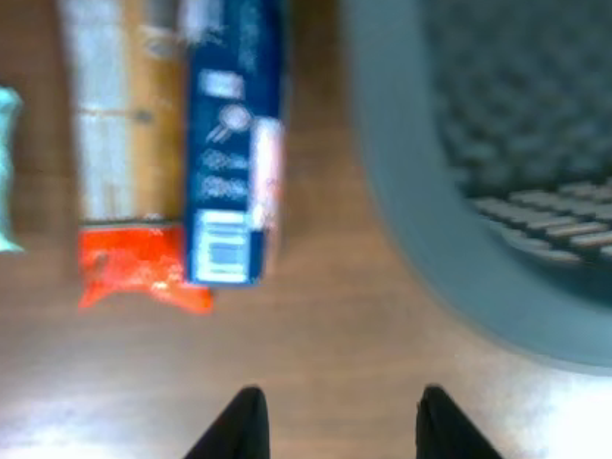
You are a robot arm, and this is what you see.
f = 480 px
depth reading for the blue box: 31.7 centimeters.
pixel column 102, row 244 to pixel column 573, row 56 dist: 37.7 centimeters.
